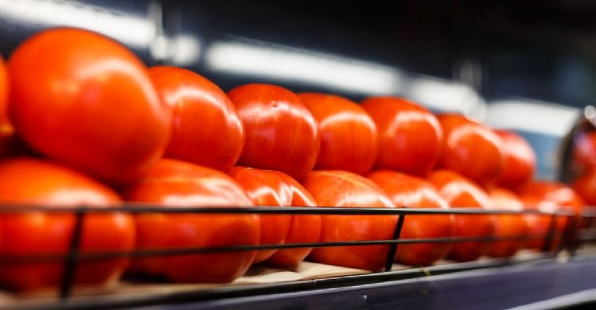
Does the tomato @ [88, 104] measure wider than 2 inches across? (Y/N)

Y

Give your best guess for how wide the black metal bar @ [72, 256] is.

0.2 inches

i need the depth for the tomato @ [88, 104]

18.1 inches

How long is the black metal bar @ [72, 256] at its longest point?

1.7 inches

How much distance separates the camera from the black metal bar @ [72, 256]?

16.9 inches

